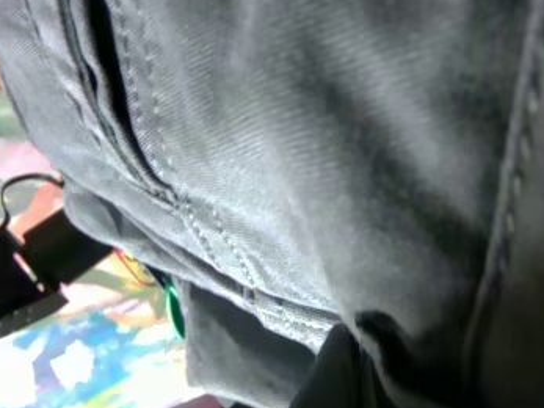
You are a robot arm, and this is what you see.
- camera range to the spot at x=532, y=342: 6.4 centimeters
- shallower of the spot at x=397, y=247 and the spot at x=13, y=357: the spot at x=397, y=247
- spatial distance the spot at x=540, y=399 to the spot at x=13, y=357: 165.7 centimeters
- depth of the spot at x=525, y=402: 6.8 centimeters
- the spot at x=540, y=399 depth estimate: 6.7 centimeters
